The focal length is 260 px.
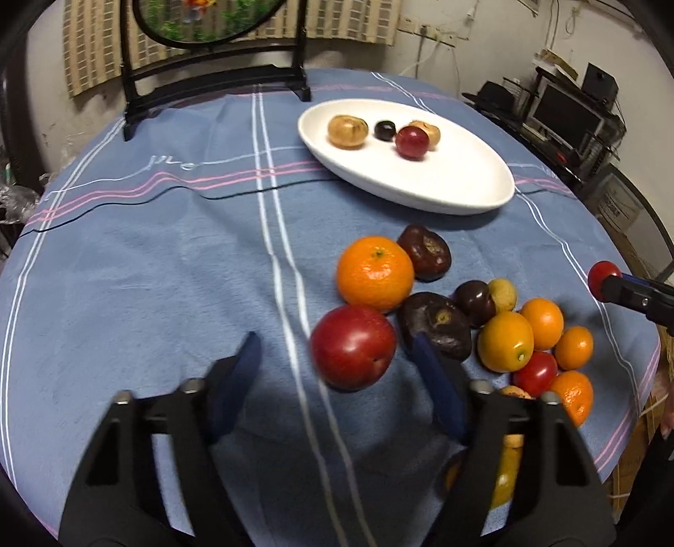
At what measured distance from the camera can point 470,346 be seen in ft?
0.42

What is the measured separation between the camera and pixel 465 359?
0.413ft

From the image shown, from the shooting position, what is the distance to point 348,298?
0.14 meters

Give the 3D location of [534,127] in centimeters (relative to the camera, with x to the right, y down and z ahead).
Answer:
(120.3, -85.3, 105.0)

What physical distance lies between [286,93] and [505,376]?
549mm

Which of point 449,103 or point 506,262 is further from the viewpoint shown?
point 449,103

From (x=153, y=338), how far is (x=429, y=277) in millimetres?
186

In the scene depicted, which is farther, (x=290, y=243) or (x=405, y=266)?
(x=290, y=243)

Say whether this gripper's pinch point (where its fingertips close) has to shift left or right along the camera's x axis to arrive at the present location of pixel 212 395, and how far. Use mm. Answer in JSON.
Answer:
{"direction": "left", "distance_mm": 40}

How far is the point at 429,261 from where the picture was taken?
16.7 centimetres

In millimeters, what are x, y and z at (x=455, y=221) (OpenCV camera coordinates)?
(109, -42, 218)

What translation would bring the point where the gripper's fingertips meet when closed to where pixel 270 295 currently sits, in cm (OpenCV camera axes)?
(-3.8, -1.9, 1.5)

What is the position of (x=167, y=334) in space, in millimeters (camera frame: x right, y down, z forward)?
(-102, 41, 129)

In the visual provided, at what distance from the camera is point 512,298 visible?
0.15 m

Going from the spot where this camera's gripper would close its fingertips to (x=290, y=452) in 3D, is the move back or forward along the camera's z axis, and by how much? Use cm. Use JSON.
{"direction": "back", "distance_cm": 2.9}

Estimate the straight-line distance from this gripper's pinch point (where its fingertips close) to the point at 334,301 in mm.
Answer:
29

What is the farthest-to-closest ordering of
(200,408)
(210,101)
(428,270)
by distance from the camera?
(210,101) → (428,270) → (200,408)

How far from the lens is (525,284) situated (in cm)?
18.1

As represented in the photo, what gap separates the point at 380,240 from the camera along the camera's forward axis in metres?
0.15

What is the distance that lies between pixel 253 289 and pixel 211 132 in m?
0.26

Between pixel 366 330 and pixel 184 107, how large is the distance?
515 mm

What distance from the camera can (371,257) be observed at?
0.454 ft

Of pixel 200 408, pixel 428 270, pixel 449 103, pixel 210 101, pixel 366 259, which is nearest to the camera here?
pixel 200 408

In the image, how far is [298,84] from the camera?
401 mm

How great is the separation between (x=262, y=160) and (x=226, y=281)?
0.15 metres

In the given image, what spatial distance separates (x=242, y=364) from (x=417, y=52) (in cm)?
138.7

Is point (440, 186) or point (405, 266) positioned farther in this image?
point (440, 186)
